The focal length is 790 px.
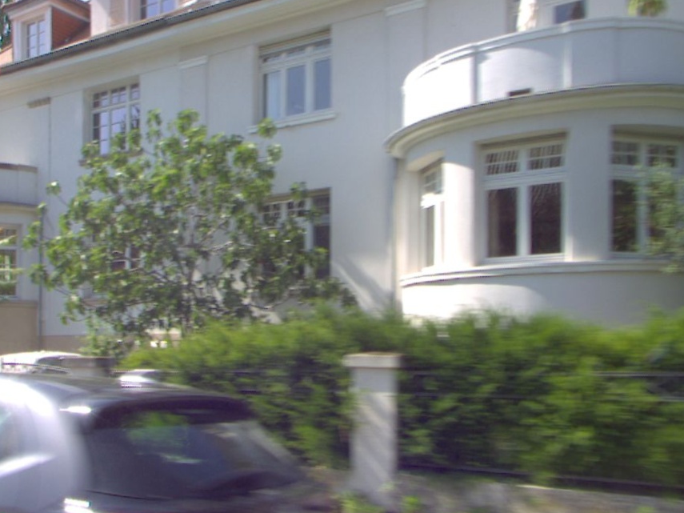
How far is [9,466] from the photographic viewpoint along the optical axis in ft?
14.5

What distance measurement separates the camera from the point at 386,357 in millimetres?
7051

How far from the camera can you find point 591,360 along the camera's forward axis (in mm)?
6530

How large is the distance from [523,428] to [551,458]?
32 cm

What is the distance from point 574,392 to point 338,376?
2101 mm

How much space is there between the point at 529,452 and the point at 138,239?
360 inches

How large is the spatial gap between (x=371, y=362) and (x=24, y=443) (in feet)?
15.3

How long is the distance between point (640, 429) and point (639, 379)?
359mm

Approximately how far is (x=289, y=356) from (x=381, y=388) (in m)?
1.05

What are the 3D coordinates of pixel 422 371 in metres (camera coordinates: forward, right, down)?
(7.16, 0.71, 1.00)

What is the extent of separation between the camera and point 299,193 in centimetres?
1491

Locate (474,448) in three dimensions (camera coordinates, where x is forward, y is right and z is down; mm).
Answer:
(6727, 1105, 1558)

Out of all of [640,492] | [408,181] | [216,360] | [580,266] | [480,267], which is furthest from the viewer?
[408,181]

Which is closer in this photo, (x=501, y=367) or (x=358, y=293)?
(x=501, y=367)

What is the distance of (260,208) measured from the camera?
47.9ft

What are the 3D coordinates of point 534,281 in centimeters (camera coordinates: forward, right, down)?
(1180, 271, 37)

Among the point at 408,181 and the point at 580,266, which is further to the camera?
the point at 408,181

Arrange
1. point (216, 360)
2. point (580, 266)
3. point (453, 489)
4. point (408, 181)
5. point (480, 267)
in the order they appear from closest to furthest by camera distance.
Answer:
point (453, 489) < point (216, 360) < point (580, 266) < point (480, 267) < point (408, 181)

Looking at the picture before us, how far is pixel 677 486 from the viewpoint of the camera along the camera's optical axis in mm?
6016

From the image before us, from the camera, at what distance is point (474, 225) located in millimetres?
12412

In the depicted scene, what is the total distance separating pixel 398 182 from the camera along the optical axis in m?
14.8

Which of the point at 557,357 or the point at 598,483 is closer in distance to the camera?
the point at 598,483

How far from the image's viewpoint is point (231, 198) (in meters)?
14.1
